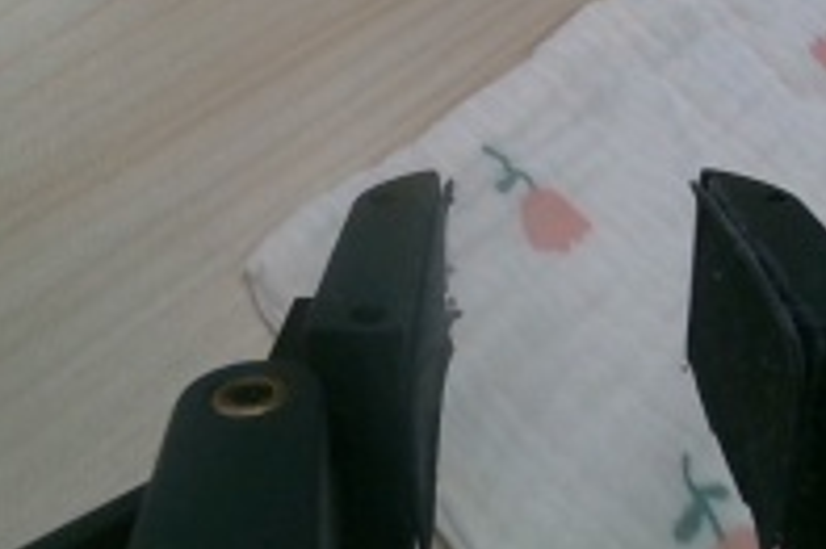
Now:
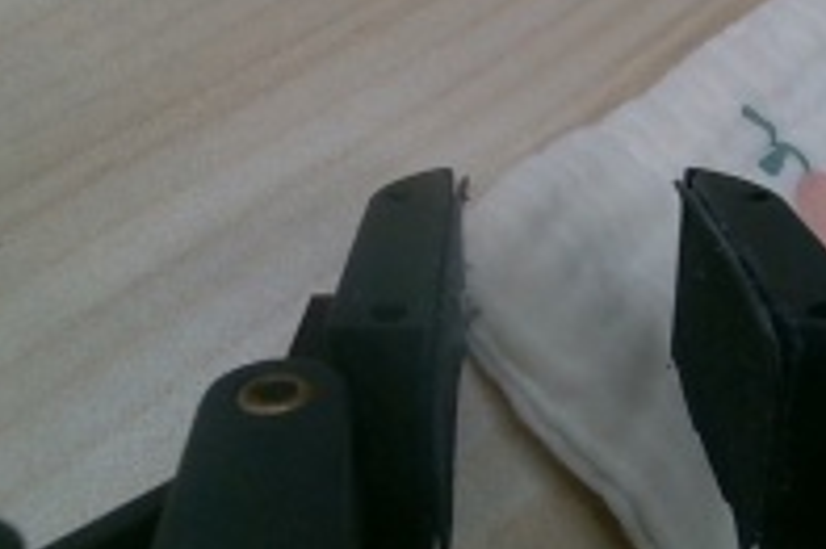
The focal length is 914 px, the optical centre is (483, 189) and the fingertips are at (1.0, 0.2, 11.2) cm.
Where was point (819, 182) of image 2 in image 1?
[544, 196]
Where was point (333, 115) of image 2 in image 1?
[179, 177]
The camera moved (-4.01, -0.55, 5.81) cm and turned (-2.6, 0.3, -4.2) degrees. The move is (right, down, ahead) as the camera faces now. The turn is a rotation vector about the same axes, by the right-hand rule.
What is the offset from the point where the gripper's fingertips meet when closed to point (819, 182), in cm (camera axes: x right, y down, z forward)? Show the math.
In image 1: (544, 196)
Lens distortion: small
Corrected for the turn = (544, 196) rotated by (2.6, -0.3, 4.2) degrees = (540, 159)
Shift in x = 540 - 819 = -279 px
Pixels from centre = 540 - 483 = 57 px
Depth = (focal length * move right - pixels from centre * move ahead) / shift = (914 * (-4.01) - 57 * 5.81) / (-279) = (-3665.14 - 331.17) / (-279) = -3996.31 / (-279) = 14.3 cm
Right of the camera = (x - centre x) * depth / focal length = (819 - 483) * 14.3 / 914 = 5.3 cm
Down from the camera = (y - centre y) * depth / focal length = (182 - 189) * 14.3 / 914 = -0.1 cm
Offset = (right, down, depth) - fingertips = (5.3, -0.1, 14.3) - (1.0, 0.2, 11.2) = (4.3, -0.3, 3.1) cm
Between the fingers? no
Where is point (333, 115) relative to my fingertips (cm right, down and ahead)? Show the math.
In image 1: (179, 177)
Lens distortion: small
Corrected for the turn = (179, 177) rotated by (2.6, -0.3, 4.2) degrees = (176, 113)
Shift in x = 176 - 333 = -157 px
Pixels from centre = 176 - 483 = -307 px
Depth = (focal length * move right - pixels from centre * move ahead) / shift = (914 * (-4.01) - (-307) * 5.81) / (-157) = (-3665.14 - (-1783.67)) / (-157) = -1881.47 / (-157) = 12.0 cm
Right of the camera = (x - centre x) * depth / focal length = (333 - 483) * 12.0 / 914 = -2.0 cm
Down from the camera = (y - centre y) * depth / focal length = (115 - 189) * 12.0 / 914 = -1.0 cm
Offset = (right, down, depth) - fingertips = (-2.0, -1.0, 12.0) - (1.0, 0.2, 11.2) = (-3.0, -1.2, 0.8) cm
Between the fingers? maybe
